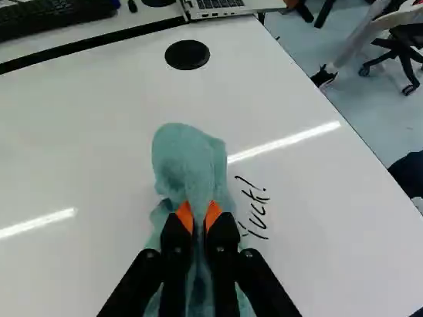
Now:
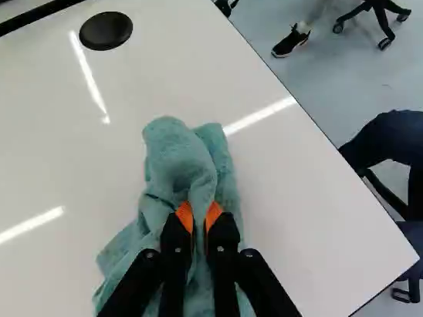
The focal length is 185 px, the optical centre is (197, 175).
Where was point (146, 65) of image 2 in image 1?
[221, 85]
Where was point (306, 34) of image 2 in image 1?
[334, 74]
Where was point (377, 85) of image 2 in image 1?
[401, 127]
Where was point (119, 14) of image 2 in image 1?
[199, 43]
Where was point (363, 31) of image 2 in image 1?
[388, 76]
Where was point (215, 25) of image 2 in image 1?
[280, 59]
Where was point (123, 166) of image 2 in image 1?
hidden
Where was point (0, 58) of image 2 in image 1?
[96, 64]
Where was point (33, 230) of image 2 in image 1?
[121, 209]
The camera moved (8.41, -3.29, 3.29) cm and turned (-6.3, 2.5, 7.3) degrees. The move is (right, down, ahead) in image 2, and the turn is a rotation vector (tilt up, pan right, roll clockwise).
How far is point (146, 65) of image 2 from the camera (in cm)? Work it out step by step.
In image 1: (221, 85)
Lens distortion: small
Corrected for the turn = (221, 85) rotated by (6.3, -2.5, -7.3) degrees = (200, 57)
Disparity in x = 200 − 146 = 54 px
Pixels from centre = 200 − 197 = 3 px
Depth = (focal length × move right − pixels from centre × move ahead) ÷ disparity = (185 × 8.41 − 3 × 3.29) ÷ 54 = (1555.85 − 9.87) ÷ 54 = 1545.98 ÷ 54 = 28.6 cm
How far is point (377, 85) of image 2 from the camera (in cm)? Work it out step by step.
In image 1: (401, 127)
Lens distortion: too large to triangulate
Depth by eye ≈ 119.3 cm
